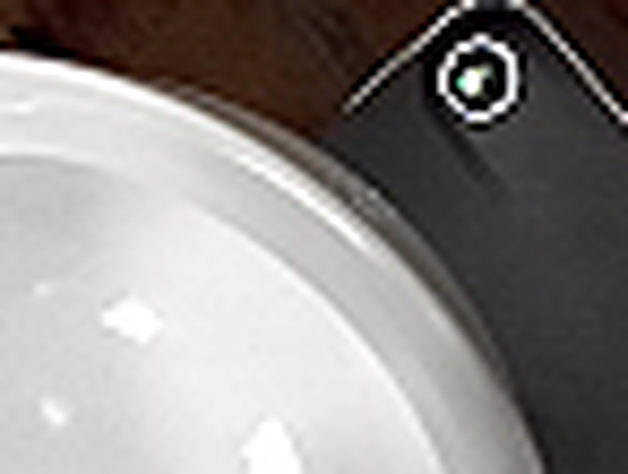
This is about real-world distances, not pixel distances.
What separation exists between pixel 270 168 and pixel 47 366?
0.075m

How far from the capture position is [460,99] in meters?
0.512

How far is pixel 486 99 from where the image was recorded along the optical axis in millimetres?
505

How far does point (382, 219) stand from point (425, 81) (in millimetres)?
419

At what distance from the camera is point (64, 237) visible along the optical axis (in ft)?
0.514

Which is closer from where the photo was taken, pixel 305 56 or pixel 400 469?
pixel 400 469

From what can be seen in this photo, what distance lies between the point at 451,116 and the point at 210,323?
395 mm

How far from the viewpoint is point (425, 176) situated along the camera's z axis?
21.28 inches

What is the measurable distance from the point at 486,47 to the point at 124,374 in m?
0.397

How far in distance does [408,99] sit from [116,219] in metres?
0.410

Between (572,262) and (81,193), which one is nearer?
(81,193)

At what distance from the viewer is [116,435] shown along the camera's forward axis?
0.169 m

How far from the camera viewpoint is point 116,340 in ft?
0.538

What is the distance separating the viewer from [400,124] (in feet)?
1.786

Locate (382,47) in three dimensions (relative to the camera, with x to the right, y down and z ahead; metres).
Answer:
(0.076, -0.207, 0.841)

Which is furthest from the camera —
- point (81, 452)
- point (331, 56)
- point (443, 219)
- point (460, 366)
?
point (331, 56)

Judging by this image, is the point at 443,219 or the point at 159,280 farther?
the point at 443,219

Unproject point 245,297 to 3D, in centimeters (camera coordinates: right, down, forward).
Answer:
(-1.3, 1.2, 15.1)

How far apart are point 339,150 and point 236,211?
45.4 centimetres

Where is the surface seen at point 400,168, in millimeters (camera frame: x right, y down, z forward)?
(62, -49, 550)

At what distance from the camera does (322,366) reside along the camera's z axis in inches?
5.77

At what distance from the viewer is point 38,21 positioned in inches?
42.12

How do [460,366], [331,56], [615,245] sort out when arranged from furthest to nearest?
1. [331,56]
2. [615,245]
3. [460,366]
